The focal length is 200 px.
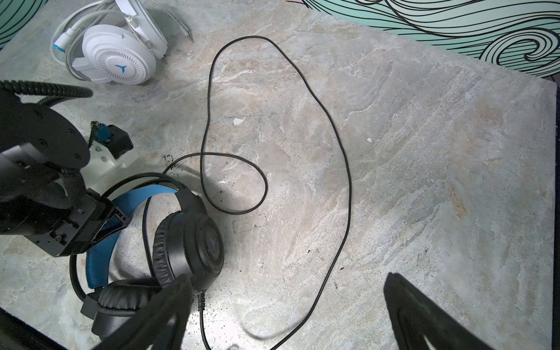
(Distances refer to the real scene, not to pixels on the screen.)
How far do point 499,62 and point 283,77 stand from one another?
0.452 meters

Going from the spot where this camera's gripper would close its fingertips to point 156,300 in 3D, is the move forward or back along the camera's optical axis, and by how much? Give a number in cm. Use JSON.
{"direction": "back", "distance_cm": 2.4}

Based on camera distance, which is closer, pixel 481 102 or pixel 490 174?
pixel 490 174

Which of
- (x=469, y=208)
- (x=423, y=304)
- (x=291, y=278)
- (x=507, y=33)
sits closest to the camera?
(x=423, y=304)

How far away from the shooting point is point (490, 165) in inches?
13.63

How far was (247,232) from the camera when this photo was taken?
0.319 metres

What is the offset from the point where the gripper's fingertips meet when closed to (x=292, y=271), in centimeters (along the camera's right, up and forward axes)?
(0.7, -9.2, 20.9)

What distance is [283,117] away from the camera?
14.82 inches

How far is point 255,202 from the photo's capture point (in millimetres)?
332

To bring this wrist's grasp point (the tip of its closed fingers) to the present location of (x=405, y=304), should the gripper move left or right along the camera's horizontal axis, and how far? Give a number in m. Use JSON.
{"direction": "right", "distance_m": 0.052}

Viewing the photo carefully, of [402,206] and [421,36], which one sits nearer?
[402,206]

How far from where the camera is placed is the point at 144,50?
0.346 metres

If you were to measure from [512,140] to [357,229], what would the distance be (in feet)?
1.089

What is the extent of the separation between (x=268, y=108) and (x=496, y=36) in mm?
461

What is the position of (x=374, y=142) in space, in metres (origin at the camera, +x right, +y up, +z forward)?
(0.159, 0.051, 0.361)

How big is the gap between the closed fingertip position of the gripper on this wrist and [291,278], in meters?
0.230

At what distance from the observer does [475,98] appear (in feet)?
1.259

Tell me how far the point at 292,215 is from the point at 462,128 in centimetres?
35.1

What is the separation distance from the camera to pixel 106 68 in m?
0.344

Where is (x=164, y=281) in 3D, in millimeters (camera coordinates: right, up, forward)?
(-132, -109, 211)

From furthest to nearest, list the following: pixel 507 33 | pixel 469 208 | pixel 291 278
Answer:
pixel 507 33 → pixel 469 208 → pixel 291 278

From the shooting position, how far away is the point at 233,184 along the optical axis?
0.341 m

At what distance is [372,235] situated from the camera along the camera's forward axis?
12.44 inches

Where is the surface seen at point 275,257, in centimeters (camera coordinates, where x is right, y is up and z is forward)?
(-1.9, -12.6, 30.8)

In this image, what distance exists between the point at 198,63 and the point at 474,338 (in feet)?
1.657

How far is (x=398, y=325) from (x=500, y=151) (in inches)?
17.14

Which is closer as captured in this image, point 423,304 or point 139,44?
point 423,304
